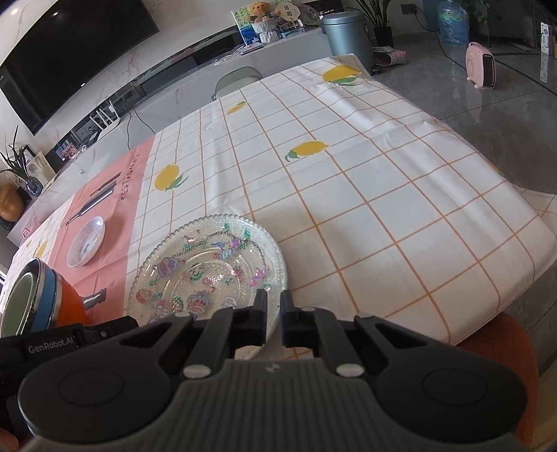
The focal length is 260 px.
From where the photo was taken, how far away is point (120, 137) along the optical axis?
1.32 meters

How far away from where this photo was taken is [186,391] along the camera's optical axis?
1.85 inches

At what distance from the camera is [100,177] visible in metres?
0.51

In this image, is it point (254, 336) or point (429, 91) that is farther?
point (429, 91)

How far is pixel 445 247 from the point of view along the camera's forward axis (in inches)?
6.30

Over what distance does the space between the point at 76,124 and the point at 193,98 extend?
3.106ft

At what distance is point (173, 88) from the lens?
1258 millimetres

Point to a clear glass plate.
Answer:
[209, 271]

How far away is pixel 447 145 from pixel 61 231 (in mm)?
690

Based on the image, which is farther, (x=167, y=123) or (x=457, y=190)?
(x=167, y=123)

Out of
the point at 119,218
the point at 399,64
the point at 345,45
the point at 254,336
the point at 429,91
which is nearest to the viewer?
the point at 254,336

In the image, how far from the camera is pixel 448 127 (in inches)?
9.37

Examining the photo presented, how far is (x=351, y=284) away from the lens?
173 millimetres

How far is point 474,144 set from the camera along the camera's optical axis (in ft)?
2.25

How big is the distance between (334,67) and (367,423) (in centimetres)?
52.4

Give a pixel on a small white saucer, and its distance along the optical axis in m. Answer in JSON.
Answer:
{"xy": [87, 240], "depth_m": 0.346}

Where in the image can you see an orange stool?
[504, 350]

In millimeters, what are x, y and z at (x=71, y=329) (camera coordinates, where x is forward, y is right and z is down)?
(106, -115, 54)

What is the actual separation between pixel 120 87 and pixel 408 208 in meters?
1.82

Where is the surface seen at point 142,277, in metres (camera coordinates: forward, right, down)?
(0.217, -0.122, 0.040)
